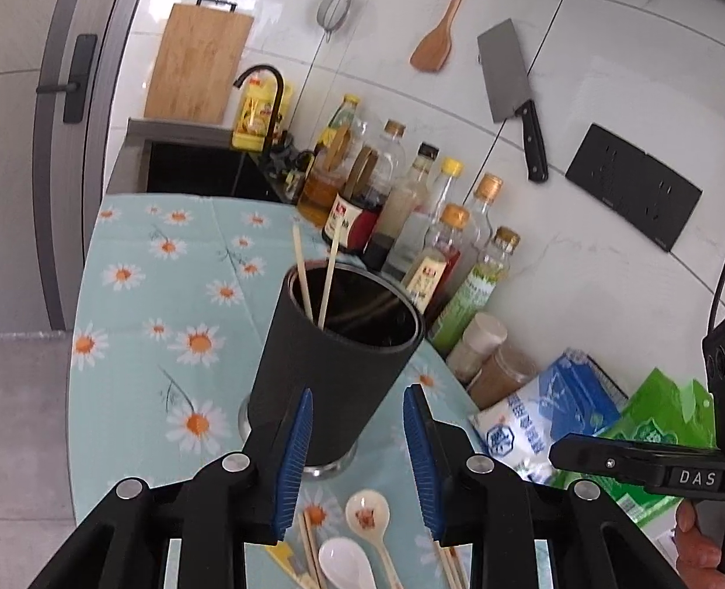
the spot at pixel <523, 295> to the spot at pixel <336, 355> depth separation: 25.7 cm
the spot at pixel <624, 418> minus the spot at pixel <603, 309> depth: -6.6 cm
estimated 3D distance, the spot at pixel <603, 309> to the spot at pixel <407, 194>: 34.9 cm
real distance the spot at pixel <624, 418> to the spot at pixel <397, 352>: 30.3 cm
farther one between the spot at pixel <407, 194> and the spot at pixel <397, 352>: the spot at pixel <407, 194>
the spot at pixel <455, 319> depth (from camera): 49.8 cm
